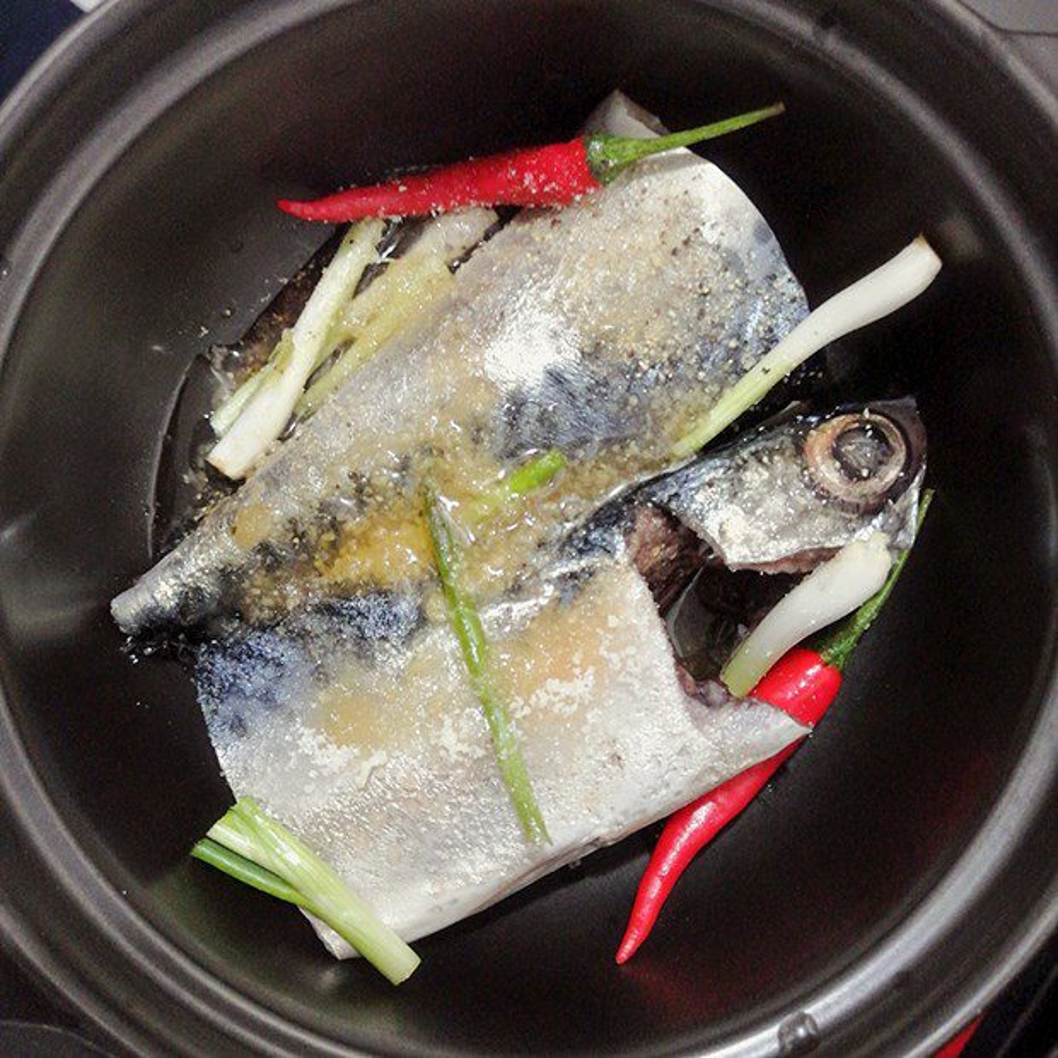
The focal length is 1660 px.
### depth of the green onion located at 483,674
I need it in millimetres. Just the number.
321

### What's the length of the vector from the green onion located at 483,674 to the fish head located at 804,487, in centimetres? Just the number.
7.4

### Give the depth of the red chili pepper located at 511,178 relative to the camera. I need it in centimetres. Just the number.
33.5

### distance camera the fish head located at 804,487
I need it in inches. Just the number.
12.9

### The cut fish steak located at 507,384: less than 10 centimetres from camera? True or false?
False

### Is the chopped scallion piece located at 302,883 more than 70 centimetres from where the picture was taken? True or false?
False

